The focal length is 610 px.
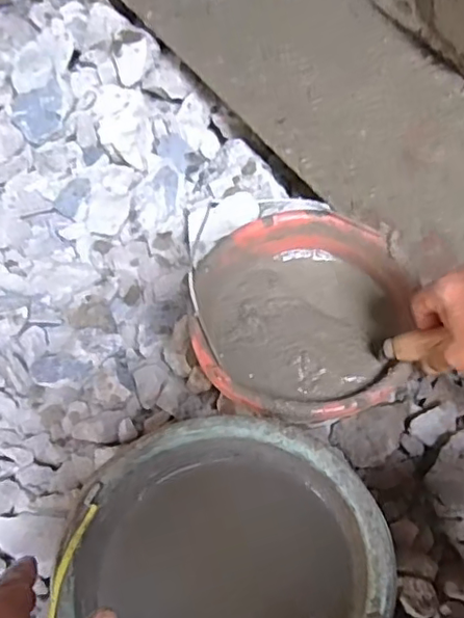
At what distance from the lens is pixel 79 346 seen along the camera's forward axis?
843 mm

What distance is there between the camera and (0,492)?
0.743 meters

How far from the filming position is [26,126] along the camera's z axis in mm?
1148

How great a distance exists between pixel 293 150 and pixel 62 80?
0.514 metres

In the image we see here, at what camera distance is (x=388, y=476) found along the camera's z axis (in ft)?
2.277

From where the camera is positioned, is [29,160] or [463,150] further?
[29,160]

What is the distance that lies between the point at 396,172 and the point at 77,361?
505mm

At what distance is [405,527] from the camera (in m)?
0.663

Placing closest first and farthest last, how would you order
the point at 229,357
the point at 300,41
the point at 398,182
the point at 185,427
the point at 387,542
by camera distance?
the point at 387,542, the point at 185,427, the point at 229,357, the point at 398,182, the point at 300,41

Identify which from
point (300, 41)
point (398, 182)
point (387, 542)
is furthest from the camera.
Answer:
point (300, 41)

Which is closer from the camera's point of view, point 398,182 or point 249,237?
point 249,237

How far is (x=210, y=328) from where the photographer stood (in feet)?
2.165

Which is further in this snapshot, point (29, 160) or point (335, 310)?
point (29, 160)

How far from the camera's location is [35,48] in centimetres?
123.0

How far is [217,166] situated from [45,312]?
14.41 inches

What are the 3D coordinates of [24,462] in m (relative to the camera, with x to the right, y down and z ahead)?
(-0.268, 0.202, 0.786)

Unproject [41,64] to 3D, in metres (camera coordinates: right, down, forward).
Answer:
(-0.339, -0.427, 1.225)

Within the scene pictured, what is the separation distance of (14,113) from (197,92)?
0.315 meters

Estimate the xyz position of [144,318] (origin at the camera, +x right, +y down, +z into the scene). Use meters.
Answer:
(-0.118, 0.018, 0.851)

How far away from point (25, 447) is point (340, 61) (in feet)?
2.416

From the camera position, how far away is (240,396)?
0.581 meters

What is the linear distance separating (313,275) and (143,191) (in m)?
0.422

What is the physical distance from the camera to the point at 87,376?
81.7 centimetres
